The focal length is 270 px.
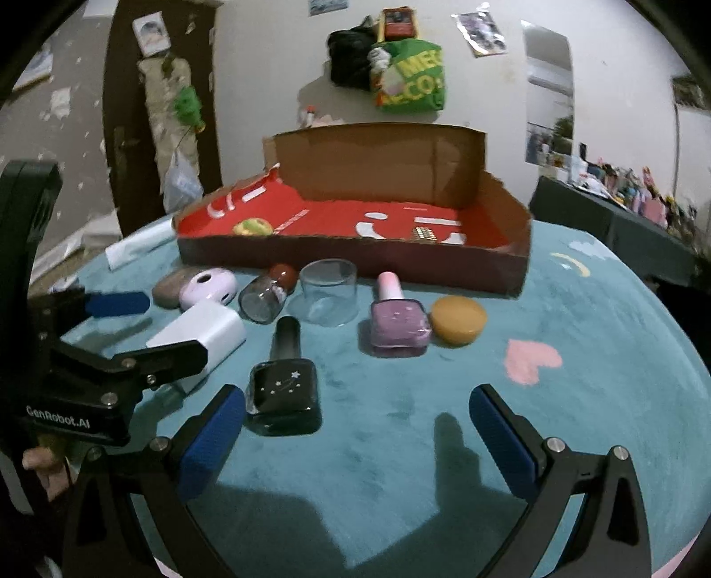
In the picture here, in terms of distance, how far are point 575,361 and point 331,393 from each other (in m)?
0.163

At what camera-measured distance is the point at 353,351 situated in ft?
0.536

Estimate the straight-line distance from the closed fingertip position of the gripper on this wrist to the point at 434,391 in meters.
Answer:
0.041

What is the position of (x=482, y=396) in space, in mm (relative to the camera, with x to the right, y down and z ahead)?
(50, 35, 95)

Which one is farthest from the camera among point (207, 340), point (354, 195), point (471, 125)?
point (471, 125)

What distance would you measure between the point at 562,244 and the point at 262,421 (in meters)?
0.435

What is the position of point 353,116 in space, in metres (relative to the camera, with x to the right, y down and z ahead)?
(-0.014, -0.961, 1.121)

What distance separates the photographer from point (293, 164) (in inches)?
16.89

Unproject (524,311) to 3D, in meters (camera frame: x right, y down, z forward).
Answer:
(0.134, 0.002, 0.188)

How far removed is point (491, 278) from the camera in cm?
19.8

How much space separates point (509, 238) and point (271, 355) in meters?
0.221

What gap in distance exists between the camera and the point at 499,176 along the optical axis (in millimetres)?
1140

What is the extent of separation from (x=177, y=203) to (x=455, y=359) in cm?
137.0

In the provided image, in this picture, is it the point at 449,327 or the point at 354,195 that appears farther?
the point at 354,195

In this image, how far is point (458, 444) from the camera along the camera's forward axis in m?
0.108

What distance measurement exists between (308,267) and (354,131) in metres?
0.319

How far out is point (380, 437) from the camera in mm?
115

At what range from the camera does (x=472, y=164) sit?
1.158ft

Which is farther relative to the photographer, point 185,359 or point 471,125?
point 471,125

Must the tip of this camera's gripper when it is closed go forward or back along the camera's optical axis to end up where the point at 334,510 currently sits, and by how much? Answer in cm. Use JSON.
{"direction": "back", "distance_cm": 4.3}

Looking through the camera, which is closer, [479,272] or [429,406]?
[429,406]

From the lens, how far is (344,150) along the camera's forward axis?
0.398m

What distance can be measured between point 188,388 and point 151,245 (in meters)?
0.345

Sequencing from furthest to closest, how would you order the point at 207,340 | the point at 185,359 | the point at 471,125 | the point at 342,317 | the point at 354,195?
the point at 471,125, the point at 354,195, the point at 342,317, the point at 207,340, the point at 185,359

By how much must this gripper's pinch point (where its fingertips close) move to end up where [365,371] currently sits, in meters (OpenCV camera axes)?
(0.004, -0.001, 0.021)

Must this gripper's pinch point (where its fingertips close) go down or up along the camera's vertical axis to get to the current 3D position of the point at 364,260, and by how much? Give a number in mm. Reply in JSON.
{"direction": "up", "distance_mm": 75}

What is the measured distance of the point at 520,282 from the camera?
19.2 centimetres
